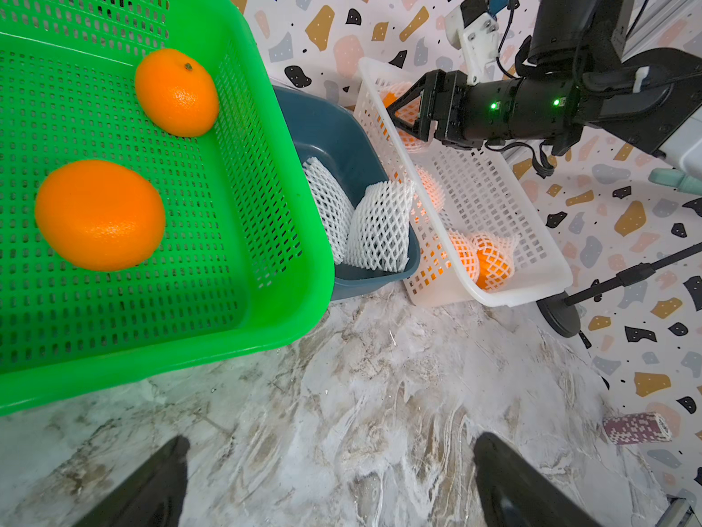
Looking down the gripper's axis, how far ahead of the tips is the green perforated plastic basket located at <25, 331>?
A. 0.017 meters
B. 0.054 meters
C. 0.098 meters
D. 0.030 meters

C. 0.098 meters

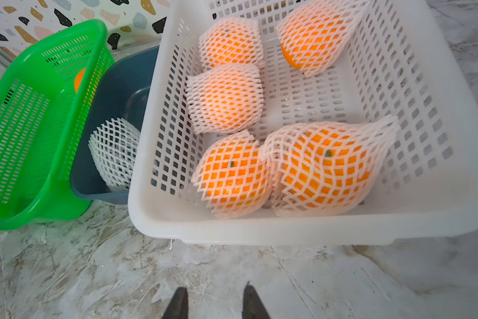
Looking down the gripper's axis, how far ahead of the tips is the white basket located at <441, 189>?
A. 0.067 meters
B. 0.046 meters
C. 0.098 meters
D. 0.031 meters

A. 0.067 meters

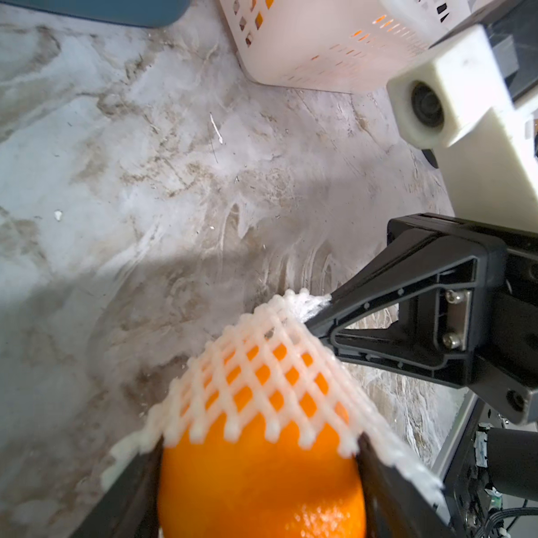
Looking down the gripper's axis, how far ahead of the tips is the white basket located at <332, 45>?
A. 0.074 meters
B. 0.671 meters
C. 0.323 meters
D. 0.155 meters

D. 0.155 meters

